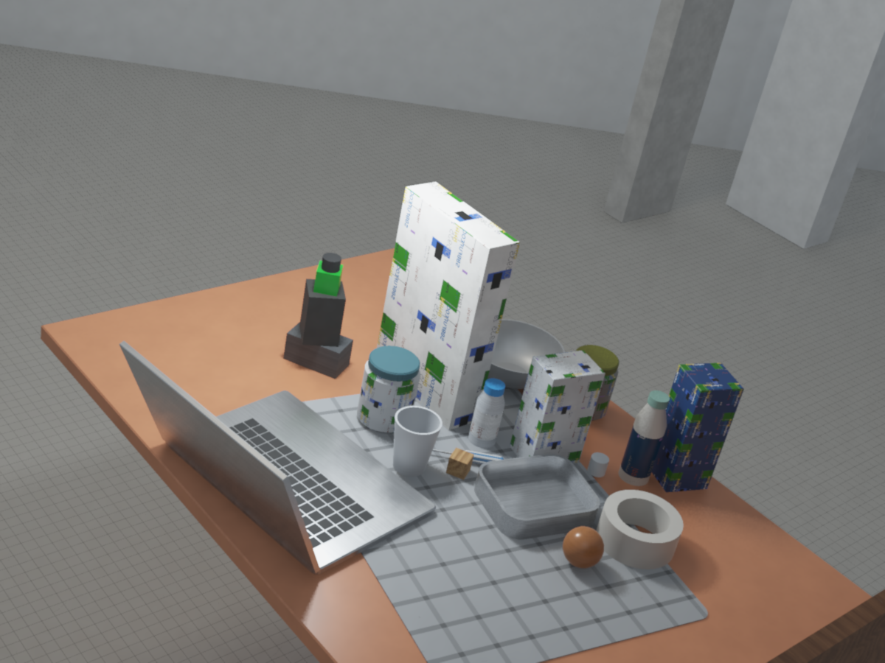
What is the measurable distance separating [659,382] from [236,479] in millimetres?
2074

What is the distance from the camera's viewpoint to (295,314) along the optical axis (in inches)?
84.00

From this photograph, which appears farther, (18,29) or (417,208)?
(18,29)

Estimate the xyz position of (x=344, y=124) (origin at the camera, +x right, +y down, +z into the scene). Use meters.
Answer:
(-0.364, -0.767, 4.642)

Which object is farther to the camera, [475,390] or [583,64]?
[583,64]

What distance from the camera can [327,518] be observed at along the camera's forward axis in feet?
5.504

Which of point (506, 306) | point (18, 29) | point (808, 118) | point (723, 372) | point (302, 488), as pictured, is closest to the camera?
point (302, 488)

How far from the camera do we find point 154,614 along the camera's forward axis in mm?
2420

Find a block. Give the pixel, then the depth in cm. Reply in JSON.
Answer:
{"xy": [327, 281], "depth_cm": 192.3}

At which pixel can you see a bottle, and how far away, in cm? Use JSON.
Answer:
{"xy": [644, 440], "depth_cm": 184.9}

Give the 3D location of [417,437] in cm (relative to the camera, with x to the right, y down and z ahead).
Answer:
(-3.5, 14.8, 176.1)

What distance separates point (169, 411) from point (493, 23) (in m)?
3.453

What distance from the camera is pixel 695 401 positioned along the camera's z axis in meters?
1.807

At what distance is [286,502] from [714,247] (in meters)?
3.071

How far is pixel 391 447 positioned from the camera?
6.101ft

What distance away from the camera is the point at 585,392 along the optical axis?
182.9 cm

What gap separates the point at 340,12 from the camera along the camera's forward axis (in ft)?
15.527

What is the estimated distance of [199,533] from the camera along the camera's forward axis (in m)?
2.635

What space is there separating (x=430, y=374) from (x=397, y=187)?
7.863 feet
